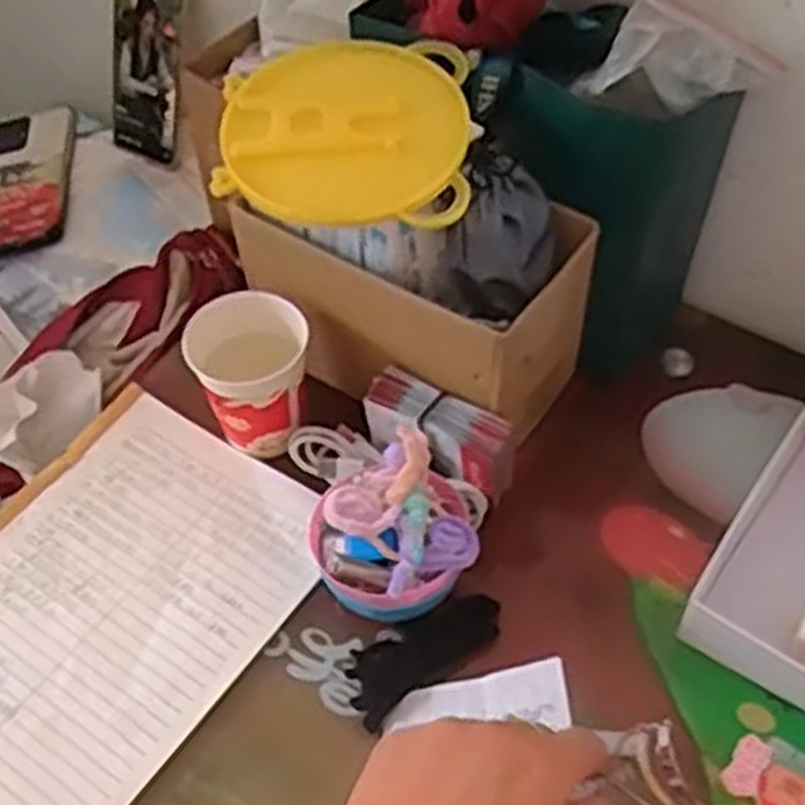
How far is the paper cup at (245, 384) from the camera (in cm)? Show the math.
Edge pixels: (253, 290), (254, 457)
Actual span ≈ 10.4 cm
Apparent span = √((254 − 253)² + (457 − 290)²) = 167 px
Focal length ≈ 1030 px
Distance from the camera = focal length × actual span / apparent span = 1030 × 10.4 / 167 = 64.1 cm
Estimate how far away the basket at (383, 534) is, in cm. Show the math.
Edge pixels: (338, 601), (473, 486)
Actual span ≈ 9.7 cm
Apparent span = √((473 − 338)² + (601 − 486)²) = 177 px
Distance from the camera = focal length × actual span / apparent span = 1030 × 9.7 / 177 = 56.4 cm
